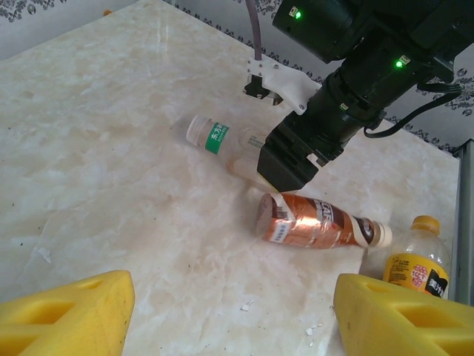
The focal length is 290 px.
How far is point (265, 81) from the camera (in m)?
0.300
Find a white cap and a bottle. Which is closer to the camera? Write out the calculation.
White cap: pixel (200, 122), depth ~ 39.3 cm
Bottle: pixel (417, 266), depth ~ 31.2 cm
Depths: 31.2 < 39.3
Closer to the camera: bottle
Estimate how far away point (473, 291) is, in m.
0.363
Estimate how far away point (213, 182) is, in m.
0.389
